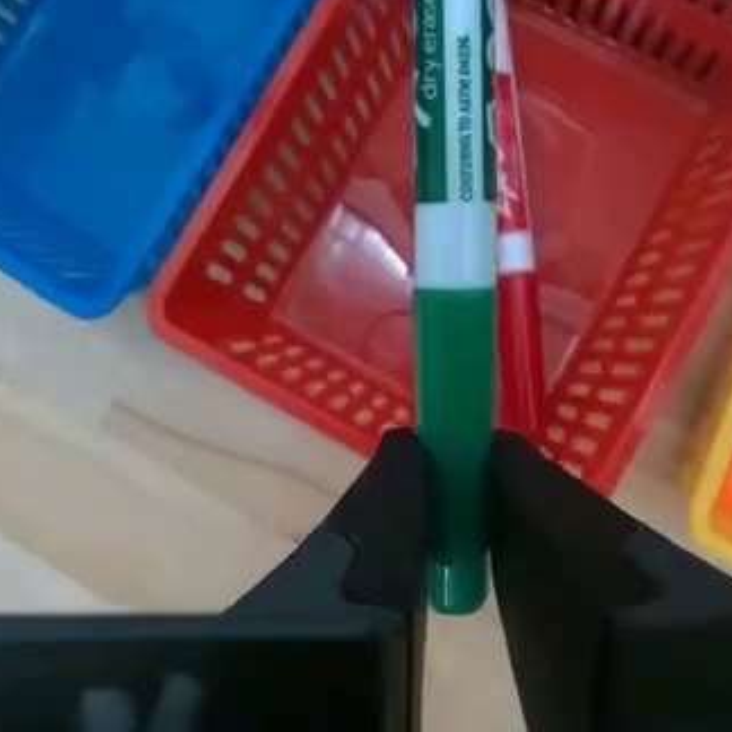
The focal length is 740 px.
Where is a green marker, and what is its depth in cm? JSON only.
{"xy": [455, 301], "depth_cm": 9.6}
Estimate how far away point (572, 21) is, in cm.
22.3
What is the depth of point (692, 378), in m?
0.21
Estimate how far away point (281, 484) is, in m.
0.22
